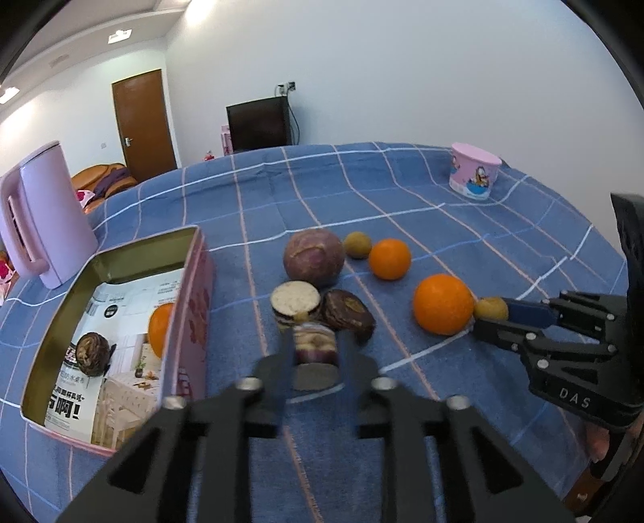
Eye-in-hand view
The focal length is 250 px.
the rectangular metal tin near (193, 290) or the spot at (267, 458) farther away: rectangular metal tin near (193, 290)
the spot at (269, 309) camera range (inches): 7
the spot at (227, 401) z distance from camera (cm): 7
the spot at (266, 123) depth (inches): 58
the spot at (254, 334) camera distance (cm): 17
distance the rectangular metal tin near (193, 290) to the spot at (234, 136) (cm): 208
